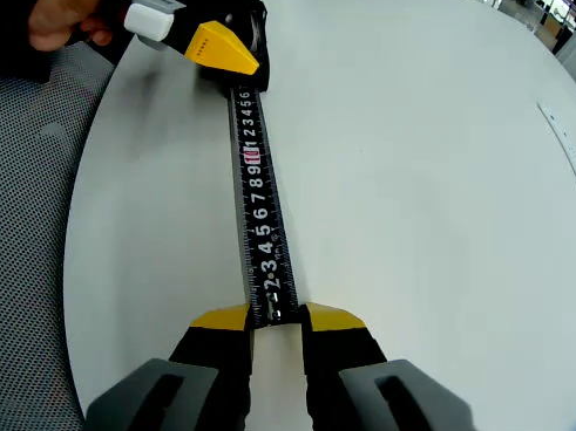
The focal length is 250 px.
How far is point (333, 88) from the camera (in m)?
0.195
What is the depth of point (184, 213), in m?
0.155
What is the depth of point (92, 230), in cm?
15.4
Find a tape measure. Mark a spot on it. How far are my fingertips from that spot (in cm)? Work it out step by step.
Where the fingertips would meet: at (279, 301), depth ≈ 12.5 cm
Tape measure: at (270, 286), depth ≈ 11.2 cm
Ahead = object depth − fingertip depth = 11.2 − 12.5 = -1.3 cm
Right of the fingertips ≈ -0.5 cm
Down from the fingertips ≈ -1.5 cm
Straight-line distance = √(ahead² + right² + down²) = √((-1.3)² + (-0.5)² + (-1.5)²) = 2.0 cm
